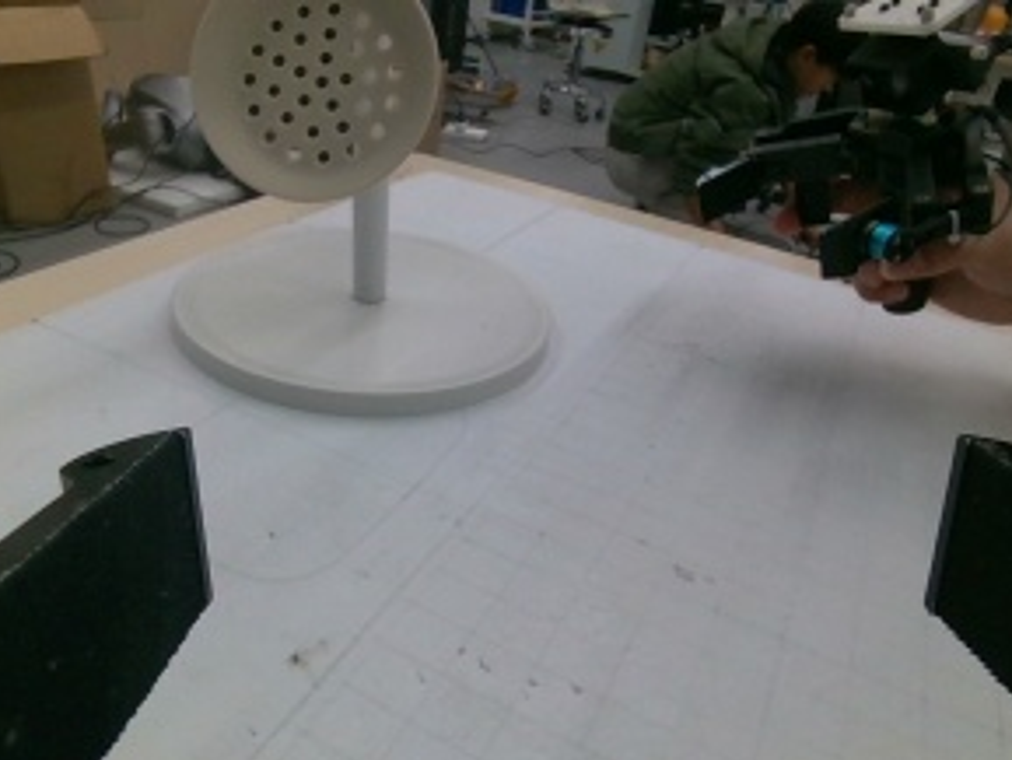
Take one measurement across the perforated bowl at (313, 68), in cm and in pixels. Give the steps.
Real span: about 9.7 cm
Edges: (197, 99), (432, 99)
Span in the image = 432 - 197 = 235 px
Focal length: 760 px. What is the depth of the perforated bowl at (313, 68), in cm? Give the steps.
Distance = focal length * real span / span in the image = 760 * 9.7 / 235 = 31.4 cm
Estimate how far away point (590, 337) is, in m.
0.450
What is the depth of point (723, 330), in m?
0.484
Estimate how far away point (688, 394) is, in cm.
40.9
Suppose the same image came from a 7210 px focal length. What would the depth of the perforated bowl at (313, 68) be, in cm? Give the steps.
Distance = focal length * real span / span in the image = 7210 * 9.7 / 235 = 297.6 cm
